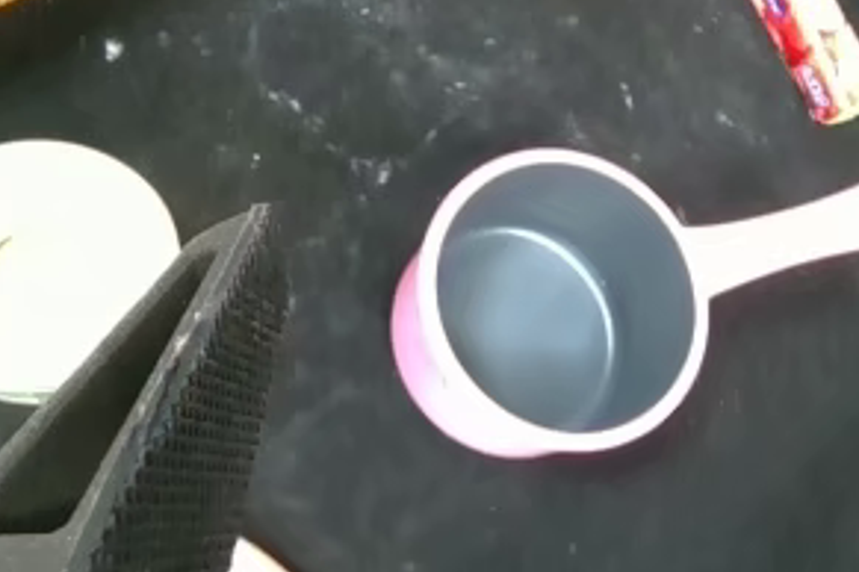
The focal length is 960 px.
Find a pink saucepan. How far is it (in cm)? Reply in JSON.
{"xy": [562, 278], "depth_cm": 33.0}
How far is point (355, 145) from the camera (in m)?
0.317
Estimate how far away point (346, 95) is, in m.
0.321
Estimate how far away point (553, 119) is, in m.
0.349
